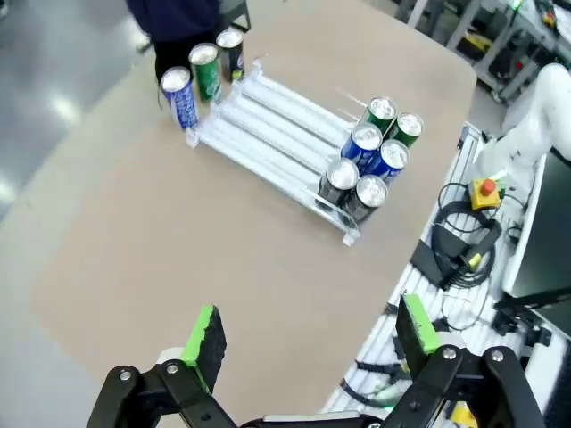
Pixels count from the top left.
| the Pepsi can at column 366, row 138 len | 3 inches. |
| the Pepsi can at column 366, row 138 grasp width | 2 inches. |
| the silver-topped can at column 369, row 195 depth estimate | 19 inches. |
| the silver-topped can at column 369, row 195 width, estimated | 2 inches. |
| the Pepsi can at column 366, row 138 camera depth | 19 inches. |
